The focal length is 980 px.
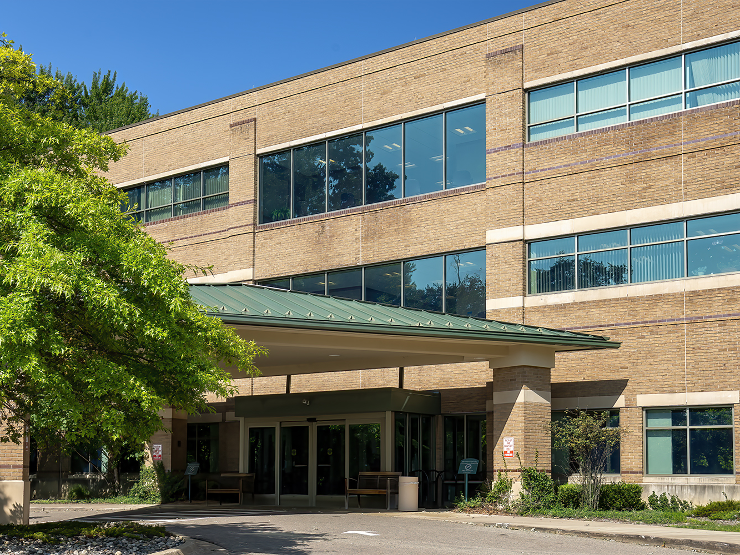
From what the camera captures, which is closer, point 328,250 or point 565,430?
point 565,430

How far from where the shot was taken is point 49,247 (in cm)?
1213

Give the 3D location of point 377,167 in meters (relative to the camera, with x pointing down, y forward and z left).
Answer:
(-3.43, 30.63, -0.22)

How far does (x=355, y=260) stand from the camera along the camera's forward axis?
30.6m

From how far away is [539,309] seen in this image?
2699 centimetres

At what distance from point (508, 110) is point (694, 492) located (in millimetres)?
11327

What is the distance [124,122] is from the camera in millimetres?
56475

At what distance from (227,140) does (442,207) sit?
9.54 meters

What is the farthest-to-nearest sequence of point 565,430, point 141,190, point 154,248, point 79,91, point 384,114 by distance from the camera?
point 79,91
point 141,190
point 384,114
point 565,430
point 154,248

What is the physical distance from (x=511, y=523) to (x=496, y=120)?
12.5 metres

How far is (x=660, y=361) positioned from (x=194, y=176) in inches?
720

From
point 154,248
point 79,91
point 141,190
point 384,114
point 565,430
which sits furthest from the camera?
point 79,91

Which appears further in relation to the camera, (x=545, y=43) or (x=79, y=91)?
(x=79, y=91)

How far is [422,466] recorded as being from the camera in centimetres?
2733

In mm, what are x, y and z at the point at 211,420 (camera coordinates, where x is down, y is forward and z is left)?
(4718, 32115, 5219)

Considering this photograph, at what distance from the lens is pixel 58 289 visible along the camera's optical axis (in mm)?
11589

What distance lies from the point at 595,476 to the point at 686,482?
2258 mm

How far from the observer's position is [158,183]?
36.9m

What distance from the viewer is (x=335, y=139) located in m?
31.8

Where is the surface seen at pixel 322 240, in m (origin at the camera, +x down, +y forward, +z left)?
(-1.19, 31.45, 1.54)

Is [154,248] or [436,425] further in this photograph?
[436,425]

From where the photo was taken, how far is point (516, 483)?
23.6m

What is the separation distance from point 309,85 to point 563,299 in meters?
11.6
